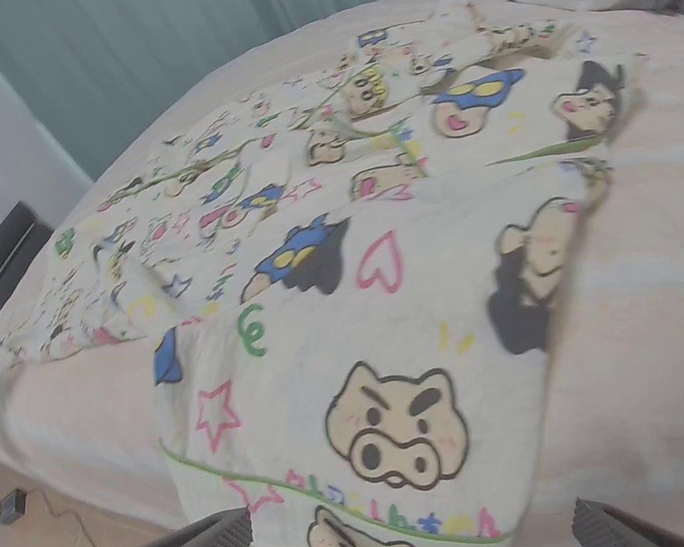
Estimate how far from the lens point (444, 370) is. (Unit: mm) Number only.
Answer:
100
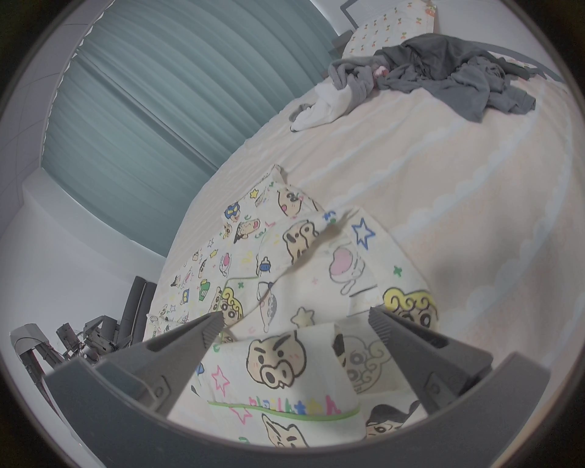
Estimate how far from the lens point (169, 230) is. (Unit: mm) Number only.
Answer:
1750
